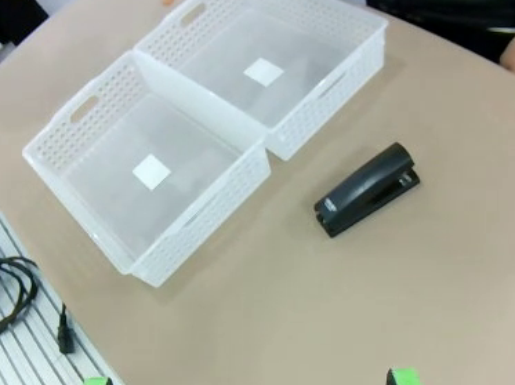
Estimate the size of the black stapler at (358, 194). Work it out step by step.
Real span ≈ 11.5 cm
Edges: (320, 220), (411, 159)
Span in pixels = √((411 - 320)² + (220 - 159)²) = 110 px
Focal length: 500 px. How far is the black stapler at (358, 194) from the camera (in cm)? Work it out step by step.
Distance from the camera = focal length × real span / span in pixels = 500 × 11.5 / 110 = 52.3 cm
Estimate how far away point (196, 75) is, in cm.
70.6
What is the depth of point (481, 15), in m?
0.650
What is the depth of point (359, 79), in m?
0.589
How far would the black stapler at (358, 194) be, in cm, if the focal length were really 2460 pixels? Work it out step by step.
Distance from the camera = focal length × real span / span in pixels = 2460 × 11.5 / 110 = 257.2 cm
